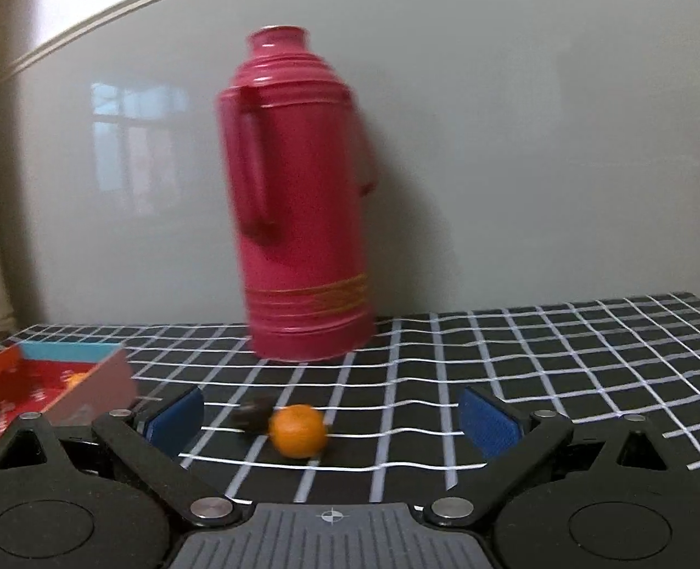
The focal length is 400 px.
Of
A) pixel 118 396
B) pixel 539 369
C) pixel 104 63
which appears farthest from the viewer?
pixel 104 63

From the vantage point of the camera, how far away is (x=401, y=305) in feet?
1.79

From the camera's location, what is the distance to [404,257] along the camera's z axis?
53.2 centimetres

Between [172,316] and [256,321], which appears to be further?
[172,316]

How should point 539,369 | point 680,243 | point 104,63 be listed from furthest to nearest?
point 104,63 > point 680,243 > point 539,369

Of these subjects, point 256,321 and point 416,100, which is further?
point 416,100

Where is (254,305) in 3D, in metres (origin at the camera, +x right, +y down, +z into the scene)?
(-0.101, 0.022, 0.429)

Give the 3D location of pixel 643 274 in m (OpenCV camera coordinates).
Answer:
(0.426, -0.016, 0.485)

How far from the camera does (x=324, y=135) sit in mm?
379

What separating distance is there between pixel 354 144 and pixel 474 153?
16.7 cm

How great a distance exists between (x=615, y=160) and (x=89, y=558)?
0.62 m

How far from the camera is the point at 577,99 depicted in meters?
0.45

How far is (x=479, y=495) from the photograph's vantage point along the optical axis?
0.194ft

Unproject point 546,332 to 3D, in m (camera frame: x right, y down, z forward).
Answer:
(0.220, 0.052, 0.422)

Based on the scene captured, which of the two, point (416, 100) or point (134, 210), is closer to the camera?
point (416, 100)

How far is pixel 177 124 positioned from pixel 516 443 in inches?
23.69

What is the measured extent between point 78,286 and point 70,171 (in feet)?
0.68

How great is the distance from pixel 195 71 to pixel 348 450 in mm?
537

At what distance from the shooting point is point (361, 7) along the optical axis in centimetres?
46.1

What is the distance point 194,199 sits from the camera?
555 millimetres

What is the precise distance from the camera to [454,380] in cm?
34.8

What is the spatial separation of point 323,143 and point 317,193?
49mm

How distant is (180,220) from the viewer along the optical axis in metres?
0.56
